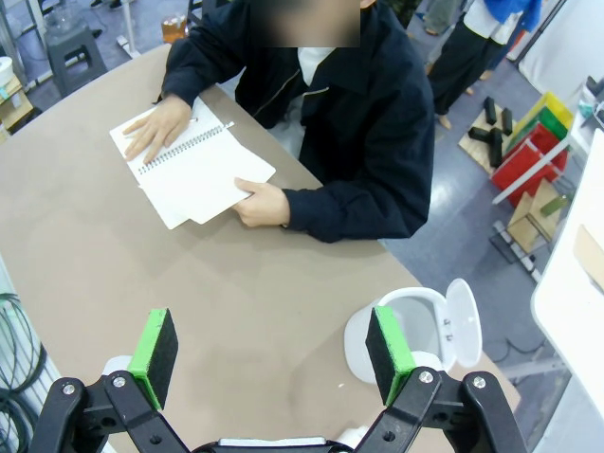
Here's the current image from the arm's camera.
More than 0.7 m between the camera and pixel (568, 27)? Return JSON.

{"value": true}

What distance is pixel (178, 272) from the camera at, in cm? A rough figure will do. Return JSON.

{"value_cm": 40}

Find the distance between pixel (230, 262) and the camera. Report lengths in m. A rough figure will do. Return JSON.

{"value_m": 0.42}

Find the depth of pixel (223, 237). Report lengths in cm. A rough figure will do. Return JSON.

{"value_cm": 43}

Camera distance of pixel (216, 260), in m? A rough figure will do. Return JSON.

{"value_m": 0.42}

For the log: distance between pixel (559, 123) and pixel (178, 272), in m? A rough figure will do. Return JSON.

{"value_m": 1.17}

